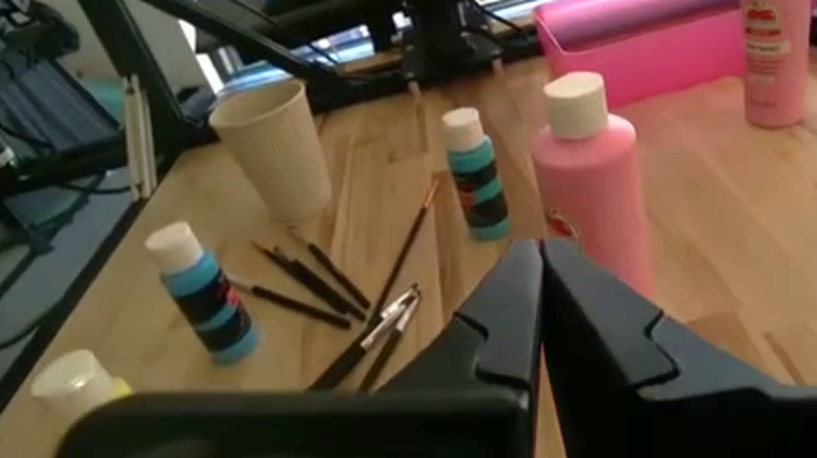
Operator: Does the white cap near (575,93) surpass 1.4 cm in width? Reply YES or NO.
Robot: YES
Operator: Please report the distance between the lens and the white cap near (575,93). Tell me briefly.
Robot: The range from the camera to the white cap near (575,93) is 26.5 cm.
